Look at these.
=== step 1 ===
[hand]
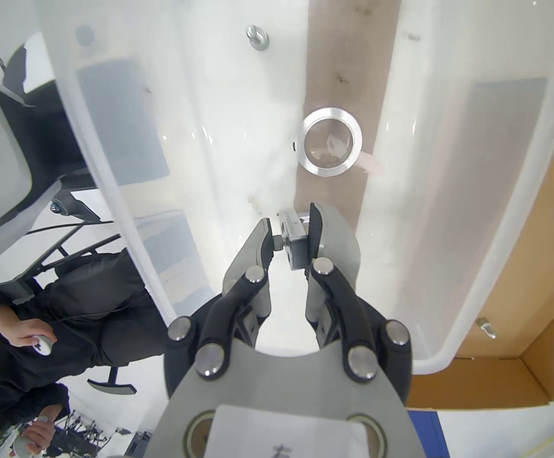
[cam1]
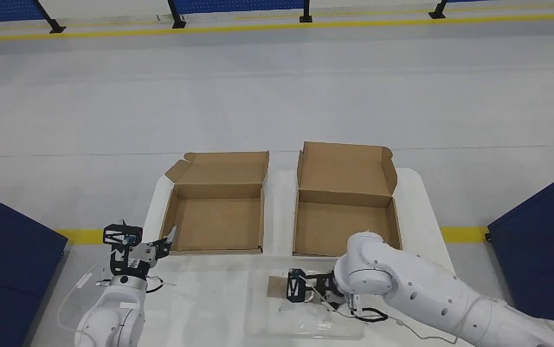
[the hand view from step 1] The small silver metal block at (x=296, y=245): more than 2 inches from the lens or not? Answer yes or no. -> yes
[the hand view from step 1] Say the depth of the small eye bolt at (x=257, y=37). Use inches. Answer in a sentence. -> The small eye bolt at (x=257, y=37) sits about 5.4 inches away.
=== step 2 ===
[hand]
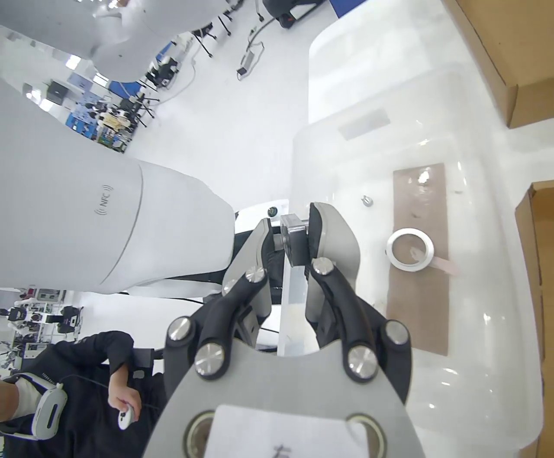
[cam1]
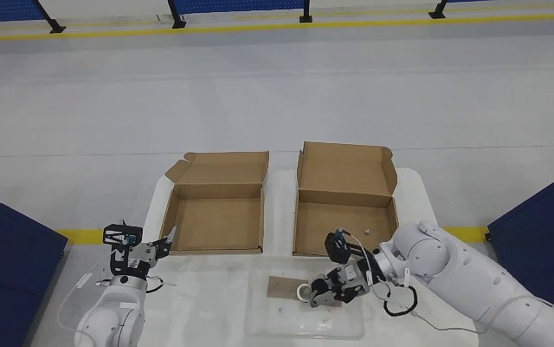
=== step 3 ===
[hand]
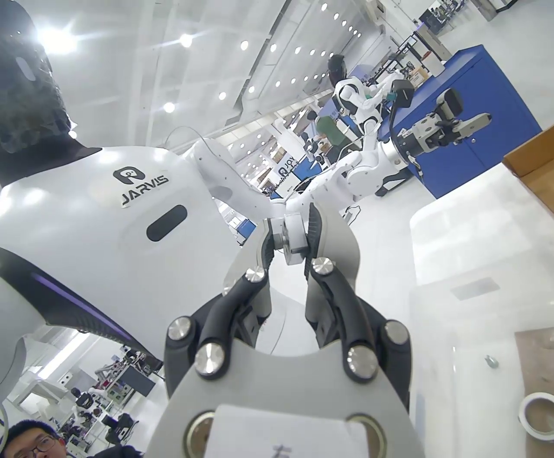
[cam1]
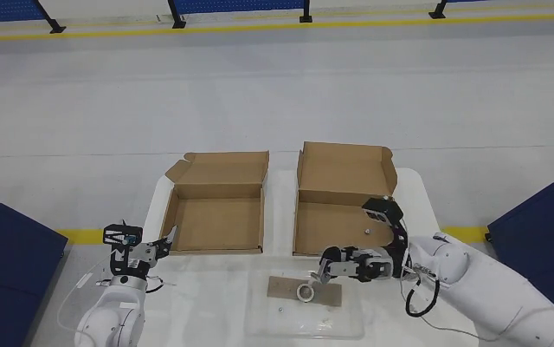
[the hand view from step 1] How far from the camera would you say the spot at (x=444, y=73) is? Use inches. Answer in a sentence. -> I'd say 5.3 inches.
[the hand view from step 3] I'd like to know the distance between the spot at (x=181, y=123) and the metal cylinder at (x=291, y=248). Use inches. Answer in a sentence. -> They're about 211.9 inches apart.
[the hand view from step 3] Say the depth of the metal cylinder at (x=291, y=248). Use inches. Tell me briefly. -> Approximately 4.6 inches.
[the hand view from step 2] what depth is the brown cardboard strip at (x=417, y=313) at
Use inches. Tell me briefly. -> Around 8.9 inches.
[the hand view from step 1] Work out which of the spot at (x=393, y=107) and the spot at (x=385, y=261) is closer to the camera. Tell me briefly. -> The spot at (x=393, y=107).
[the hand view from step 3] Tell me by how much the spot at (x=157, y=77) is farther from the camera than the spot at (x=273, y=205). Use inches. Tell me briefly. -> About 109.2 inches.
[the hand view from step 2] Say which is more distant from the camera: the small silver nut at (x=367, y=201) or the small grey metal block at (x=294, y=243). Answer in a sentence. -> The farther one is the small silver nut.
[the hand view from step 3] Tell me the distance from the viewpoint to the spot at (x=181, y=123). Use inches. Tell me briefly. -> 175.9 inches, roughly.
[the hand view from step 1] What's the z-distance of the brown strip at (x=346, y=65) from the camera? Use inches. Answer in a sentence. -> The brown strip at (x=346, y=65) sits about 5.5 inches away.
